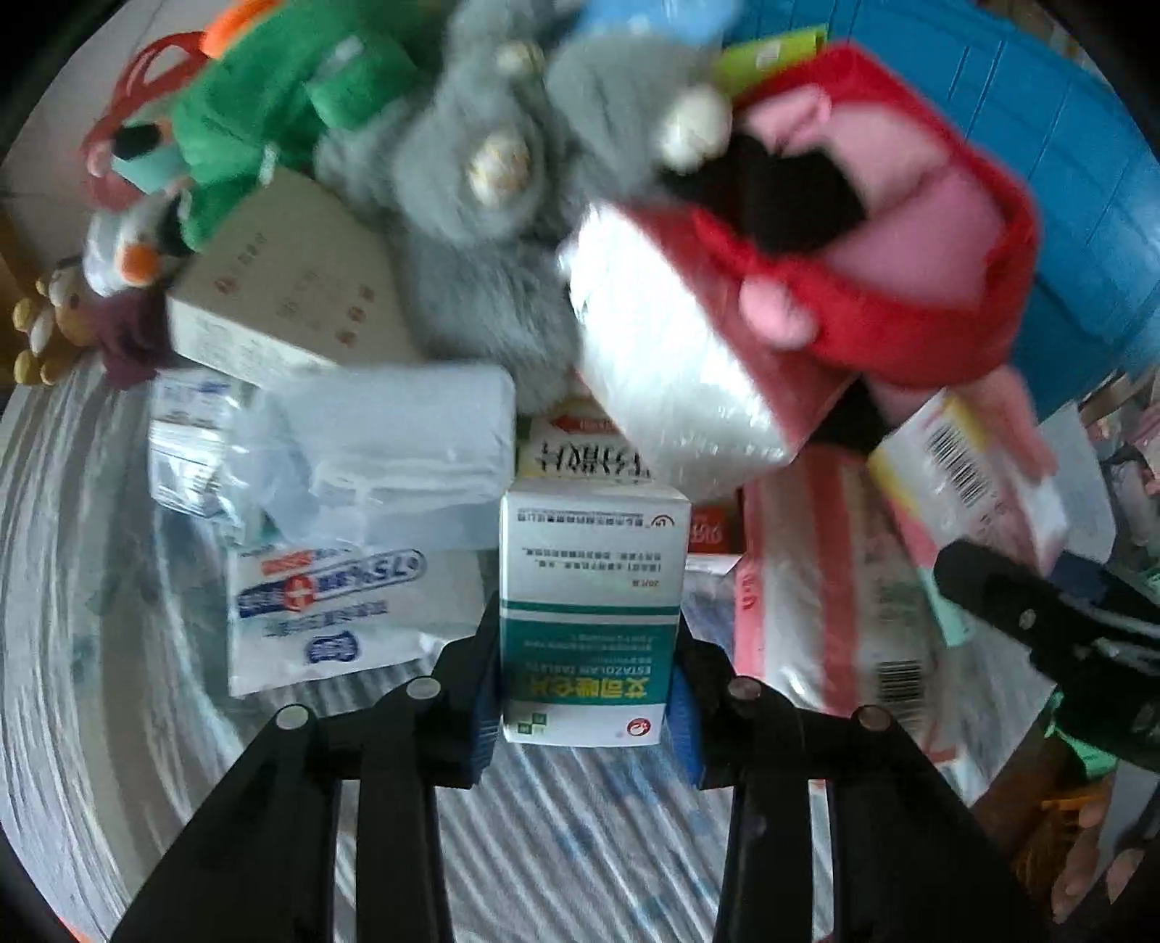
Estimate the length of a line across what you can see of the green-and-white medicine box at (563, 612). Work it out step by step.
Real size ≈ 3.8 cm
Endpoints: (500, 610), (679, 618)
Size in the image = √((679 − 500)² + (618 − 610)²) = 179 px
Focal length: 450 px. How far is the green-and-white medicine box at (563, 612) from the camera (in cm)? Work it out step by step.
Distance from the camera = focal length × real size ÷ size in the image = 450 × 3.8 ÷ 179 = 9.6 cm
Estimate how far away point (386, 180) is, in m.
0.112
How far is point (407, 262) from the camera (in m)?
0.133
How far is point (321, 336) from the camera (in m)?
0.117
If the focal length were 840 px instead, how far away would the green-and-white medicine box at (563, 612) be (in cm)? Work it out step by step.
Distance from the camera = focal length × real size ÷ size in the image = 840 × 3.8 ÷ 179 = 17.8 cm
